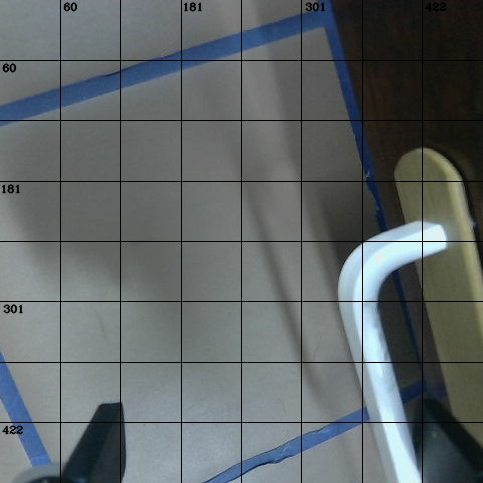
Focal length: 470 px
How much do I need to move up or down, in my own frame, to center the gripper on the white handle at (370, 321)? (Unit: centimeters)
up 2.8 cm
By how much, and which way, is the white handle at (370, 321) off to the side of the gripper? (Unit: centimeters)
right 3.9 cm
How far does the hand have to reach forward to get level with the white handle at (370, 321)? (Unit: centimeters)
1.1 cm
